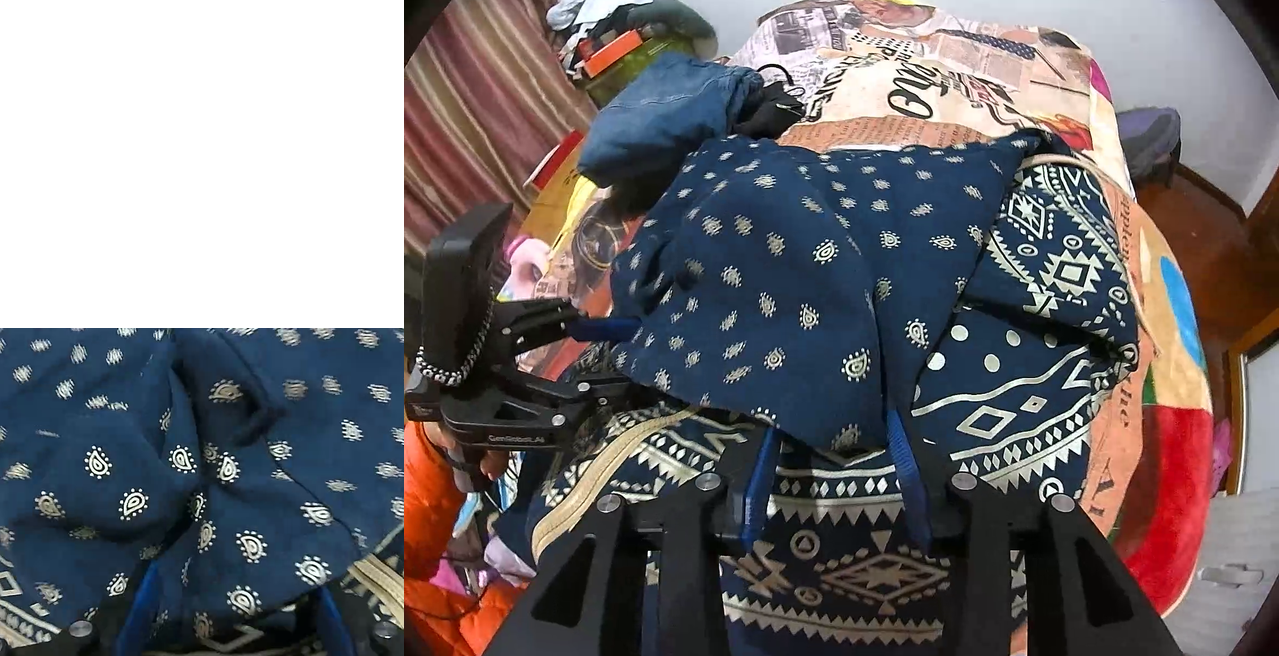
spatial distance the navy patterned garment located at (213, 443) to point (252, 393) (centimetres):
2.5
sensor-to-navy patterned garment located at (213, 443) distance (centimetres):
12.4
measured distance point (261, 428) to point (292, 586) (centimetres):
5.9
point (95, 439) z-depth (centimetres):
11.1
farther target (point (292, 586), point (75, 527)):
point (75, 527)
